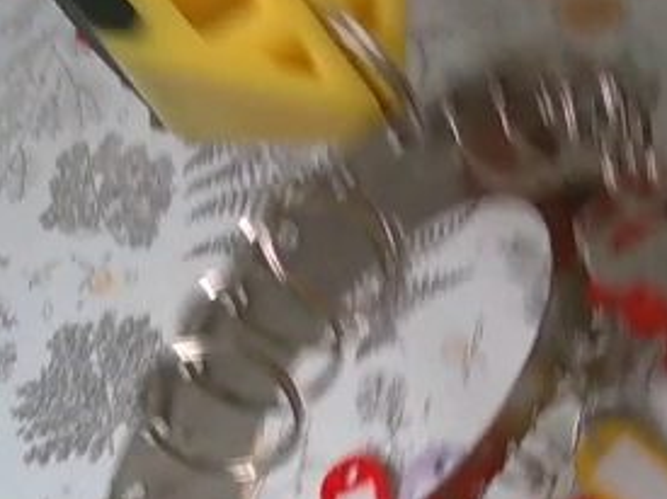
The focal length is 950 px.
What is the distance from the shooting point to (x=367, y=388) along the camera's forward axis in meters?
0.303

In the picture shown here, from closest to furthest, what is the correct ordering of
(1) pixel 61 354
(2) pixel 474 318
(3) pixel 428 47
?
(2) pixel 474 318
(1) pixel 61 354
(3) pixel 428 47

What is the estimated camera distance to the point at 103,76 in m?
0.437

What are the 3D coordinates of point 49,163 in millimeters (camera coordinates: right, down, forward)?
(-122, -37, 413)

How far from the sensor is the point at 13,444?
13.05 inches

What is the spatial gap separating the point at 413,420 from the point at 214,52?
0.186 metres

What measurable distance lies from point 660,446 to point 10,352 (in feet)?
0.764

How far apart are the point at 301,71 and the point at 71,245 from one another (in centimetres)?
26.9

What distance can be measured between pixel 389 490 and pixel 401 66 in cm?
17.7

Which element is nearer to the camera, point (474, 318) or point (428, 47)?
point (474, 318)

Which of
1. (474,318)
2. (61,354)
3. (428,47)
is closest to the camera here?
(474,318)

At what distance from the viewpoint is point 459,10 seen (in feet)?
1.292

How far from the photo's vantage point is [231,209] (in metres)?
0.367

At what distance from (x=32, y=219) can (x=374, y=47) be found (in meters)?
0.295

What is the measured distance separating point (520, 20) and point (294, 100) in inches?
10.73

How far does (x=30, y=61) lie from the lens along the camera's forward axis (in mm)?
461

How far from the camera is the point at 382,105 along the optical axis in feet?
0.438

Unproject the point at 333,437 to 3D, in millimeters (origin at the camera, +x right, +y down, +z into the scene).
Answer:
(0, 59, 297)

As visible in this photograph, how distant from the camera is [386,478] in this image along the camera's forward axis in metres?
0.284

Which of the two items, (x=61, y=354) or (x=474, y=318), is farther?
(x=61, y=354)

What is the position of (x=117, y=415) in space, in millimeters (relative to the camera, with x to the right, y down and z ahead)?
(-73, 57, 326)

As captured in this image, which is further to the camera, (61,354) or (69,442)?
(61,354)

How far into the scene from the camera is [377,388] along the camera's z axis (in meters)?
0.302
